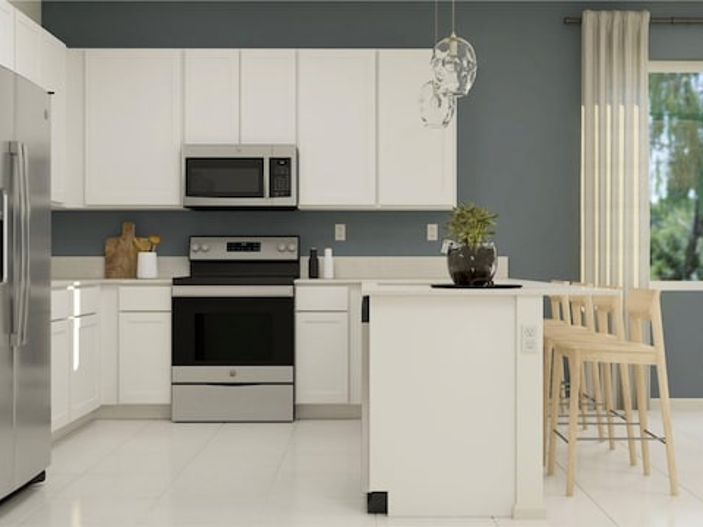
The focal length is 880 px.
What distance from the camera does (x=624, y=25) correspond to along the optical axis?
232 inches

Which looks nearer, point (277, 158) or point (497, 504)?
point (497, 504)

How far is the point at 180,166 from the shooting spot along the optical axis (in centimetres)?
576

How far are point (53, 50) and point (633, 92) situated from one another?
374cm

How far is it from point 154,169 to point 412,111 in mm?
1710

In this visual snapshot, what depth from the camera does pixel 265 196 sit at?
5697 mm

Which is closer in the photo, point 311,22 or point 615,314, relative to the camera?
point 615,314

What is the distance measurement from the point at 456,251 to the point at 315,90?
2.34 meters

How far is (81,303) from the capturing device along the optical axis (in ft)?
17.0

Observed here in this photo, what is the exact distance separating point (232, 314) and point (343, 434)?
1051 mm

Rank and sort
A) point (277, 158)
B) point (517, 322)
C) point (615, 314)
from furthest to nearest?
point (277, 158), point (615, 314), point (517, 322)

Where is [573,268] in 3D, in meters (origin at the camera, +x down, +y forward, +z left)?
(0.04, 6.07, -1.53)

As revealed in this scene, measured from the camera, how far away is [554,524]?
3.31m

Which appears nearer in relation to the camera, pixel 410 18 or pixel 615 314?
pixel 615 314

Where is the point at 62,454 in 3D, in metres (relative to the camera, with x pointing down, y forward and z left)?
(0.99, 4.61, 1.50)

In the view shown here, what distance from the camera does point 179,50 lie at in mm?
5736

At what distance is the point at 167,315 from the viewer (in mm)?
5589

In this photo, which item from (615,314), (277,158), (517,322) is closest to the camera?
(517,322)

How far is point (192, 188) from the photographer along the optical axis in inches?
224

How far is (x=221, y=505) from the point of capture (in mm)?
3604

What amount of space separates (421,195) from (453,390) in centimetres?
251

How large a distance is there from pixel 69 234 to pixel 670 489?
4.24 meters

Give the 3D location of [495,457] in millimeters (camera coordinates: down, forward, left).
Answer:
(747, 3389, -555)
